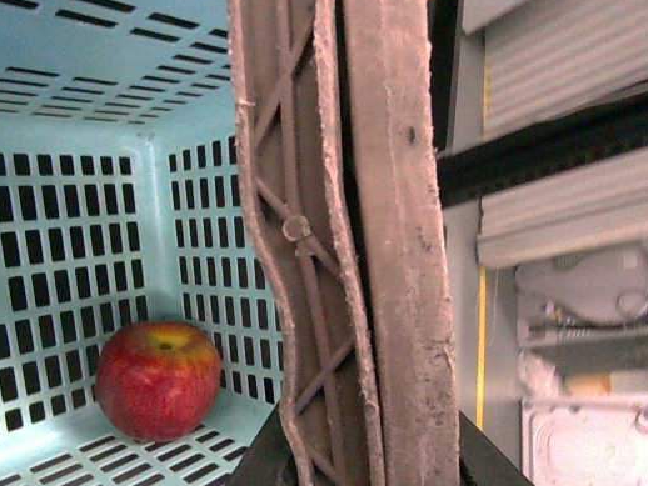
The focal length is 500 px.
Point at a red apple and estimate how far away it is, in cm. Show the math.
Location: (160, 381)
Opposite edges: (96, 374), (219, 388)
Size in pixels = √((219 − 96)² + (388 − 374)²) = 124 px
True size ≈ 7.6 cm
Depth = focal length × true size ÷ size in pixels = 500 × 7.6 ÷ 124 = 30.6 cm
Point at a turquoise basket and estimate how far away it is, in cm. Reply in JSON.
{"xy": [26, 236], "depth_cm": 30.1}
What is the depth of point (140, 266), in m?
0.361
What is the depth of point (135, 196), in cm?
35.0
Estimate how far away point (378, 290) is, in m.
0.072
